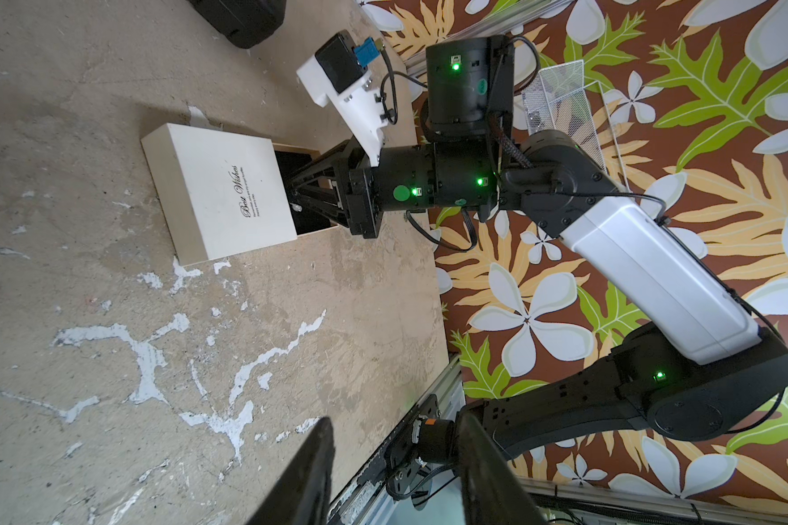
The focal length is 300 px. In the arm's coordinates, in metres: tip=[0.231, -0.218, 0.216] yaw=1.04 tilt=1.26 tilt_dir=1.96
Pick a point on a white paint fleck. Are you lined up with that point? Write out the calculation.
White paint fleck: pixel (241, 377)
Spot straight below the gripper: (104, 416)
Offset right in the picture ≈ 0.088 m
Offset up in the picture ≈ 0.025 m
Picture right, in the arm's axes = (cos(yaw), sin(yaw)) = (cos(1.04), sin(1.04)) = (0.506, 0.862)
Picture up, in the arm's axes = (-sin(yaw), cos(yaw)) = (-0.862, 0.506)
Move = offset right · picture right + offset up · picture up = 0.088 · (0.506, 0.862) + 0.025 · (-0.862, 0.506) = (0.023, 0.089) m
Target = tip + move = (0.231, -0.218) + (0.023, 0.089) = (0.254, -0.129) m
Distance to move = √(0.023² + 0.089²) = 0.092 m
Lined up (within 0.02 m)? 0.092 ≥ 0.02, so no
